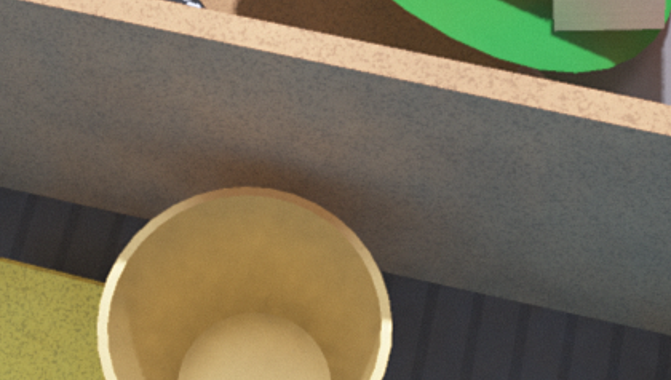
please estimate depth for the cup at column 245, row 329
Answer:
Approx. 0.492 m
please estimate depth for the spot at column 644, row 233
Answer:
Approx. 0.411 m
please estimate depth for the spot at column 67, row 372
Answer:
Approx. 0.461 m
please estimate depth for the spot at column 281, row 3
Answer:
Approx. 0.544 m
please estimate depth for the spot at column 123, row 118
Answer:
Approx. 0.418 m
please estimate depth for the spot at column 571, row 59
Answer:
Approx. 0.425 m
how far the spot at column 571, row 59 from the cup at column 245, row 329
Answer:
Approx. 0.163 m
What's the distance to the spot at column 505, row 308 from the camera position?
Answer:
Approx. 0.502 m
